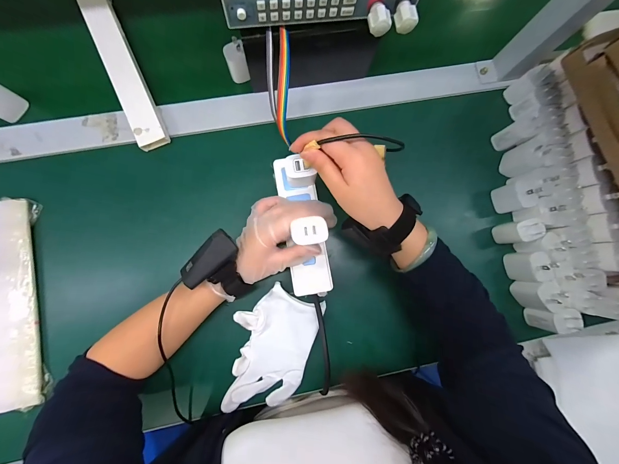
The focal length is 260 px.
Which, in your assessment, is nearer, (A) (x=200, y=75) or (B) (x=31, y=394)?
(B) (x=31, y=394)

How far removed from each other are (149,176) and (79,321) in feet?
0.766

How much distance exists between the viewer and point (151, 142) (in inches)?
14.72

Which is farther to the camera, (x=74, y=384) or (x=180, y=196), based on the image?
(x=180, y=196)

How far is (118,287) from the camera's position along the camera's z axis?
1.341 feet

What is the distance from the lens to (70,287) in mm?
375

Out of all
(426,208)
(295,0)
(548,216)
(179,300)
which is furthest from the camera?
(426,208)

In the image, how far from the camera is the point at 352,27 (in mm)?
314

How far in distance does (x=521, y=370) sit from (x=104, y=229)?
568 mm

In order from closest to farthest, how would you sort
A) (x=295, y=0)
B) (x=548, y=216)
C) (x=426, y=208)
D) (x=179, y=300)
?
(x=295, y=0) < (x=179, y=300) < (x=548, y=216) < (x=426, y=208)

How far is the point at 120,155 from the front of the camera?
0.373 meters

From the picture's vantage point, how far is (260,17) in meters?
0.279

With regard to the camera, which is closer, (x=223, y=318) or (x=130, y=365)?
(x=130, y=365)

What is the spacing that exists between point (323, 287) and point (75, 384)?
0.957ft

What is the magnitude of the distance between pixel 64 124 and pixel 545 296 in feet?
2.363

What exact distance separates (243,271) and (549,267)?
1.303ft

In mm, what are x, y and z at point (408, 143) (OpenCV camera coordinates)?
(201, -180, 530)

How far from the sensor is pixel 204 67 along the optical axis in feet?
1.652

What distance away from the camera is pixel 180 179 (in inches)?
16.51

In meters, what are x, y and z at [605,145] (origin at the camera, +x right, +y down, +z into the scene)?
(0.376, -0.110, 0.330)

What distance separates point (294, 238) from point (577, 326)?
389mm

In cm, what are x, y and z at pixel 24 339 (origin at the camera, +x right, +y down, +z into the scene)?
(-36.8, 13.9, 33.6)

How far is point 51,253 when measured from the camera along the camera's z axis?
1.199 feet
